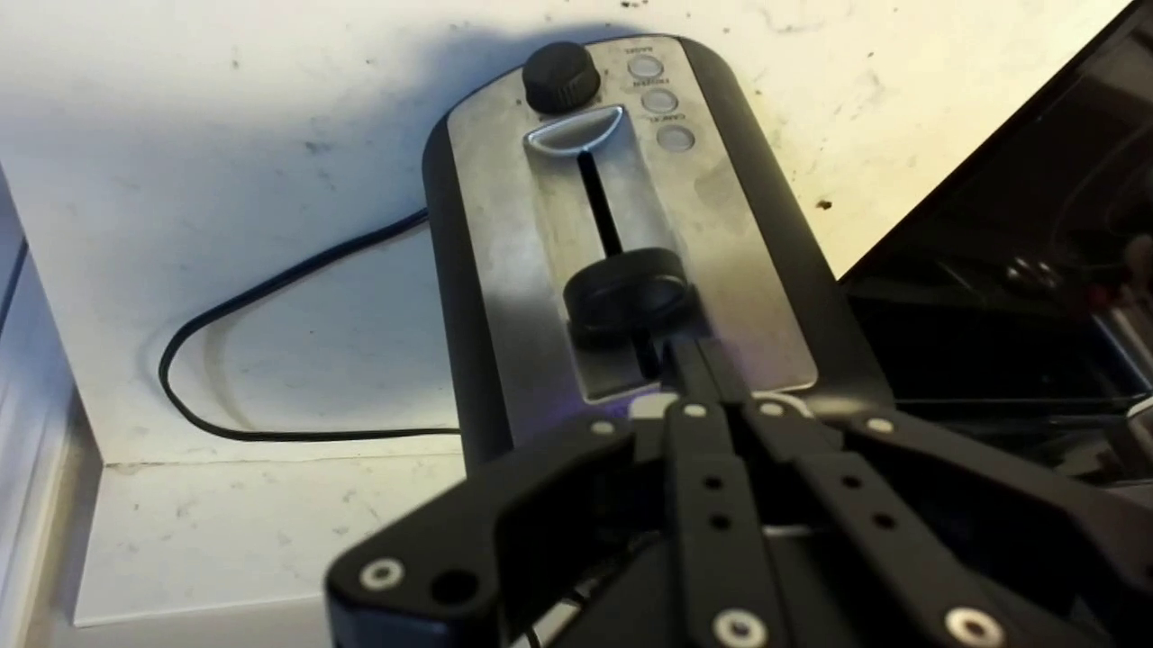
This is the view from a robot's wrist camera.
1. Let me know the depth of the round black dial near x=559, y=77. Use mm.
231 mm
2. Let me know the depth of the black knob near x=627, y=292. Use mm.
189 mm
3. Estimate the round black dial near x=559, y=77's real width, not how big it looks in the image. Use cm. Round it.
3 cm
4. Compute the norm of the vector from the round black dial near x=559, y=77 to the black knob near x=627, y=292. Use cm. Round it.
9 cm
